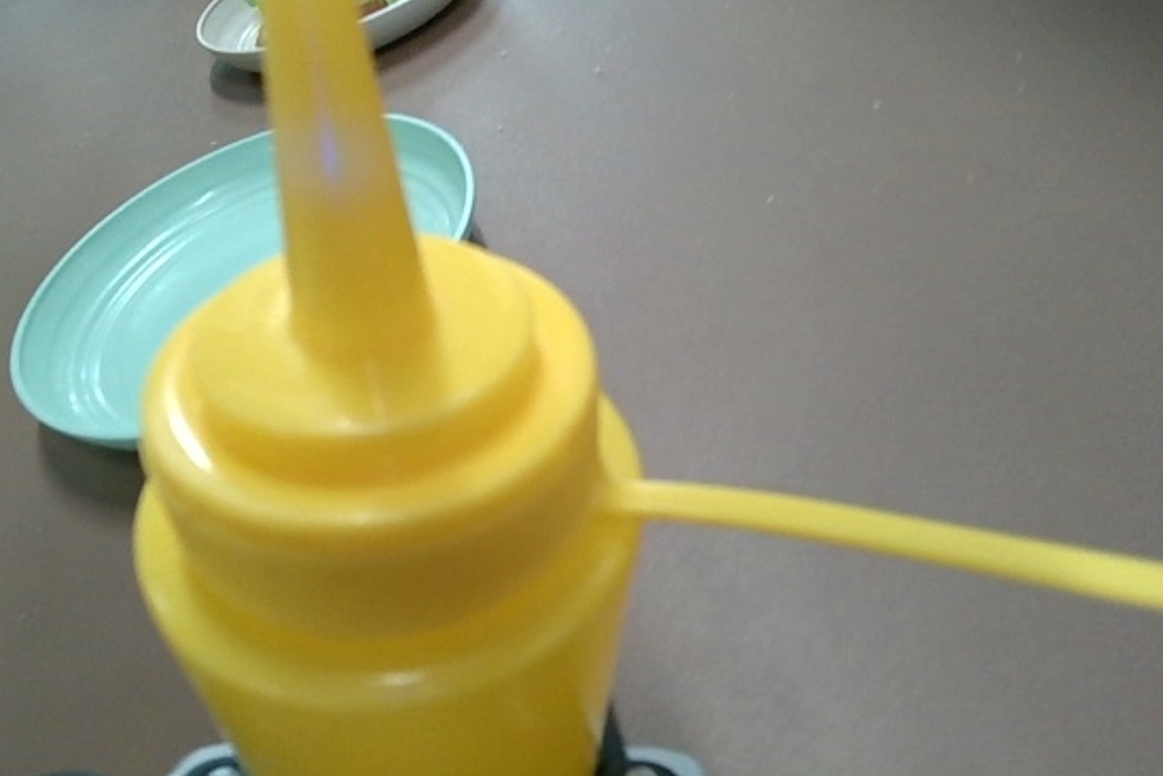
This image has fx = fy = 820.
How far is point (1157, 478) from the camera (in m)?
0.20
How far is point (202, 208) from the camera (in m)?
0.39
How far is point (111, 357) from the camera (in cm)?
33.8
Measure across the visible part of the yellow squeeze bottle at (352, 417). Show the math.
Real span ≈ 4.5 cm
Edge pixels: (150, 379), (638, 471)
Apparent span = sqrt((638 - 150)^2 + (471 - 379)^2) = 497 px
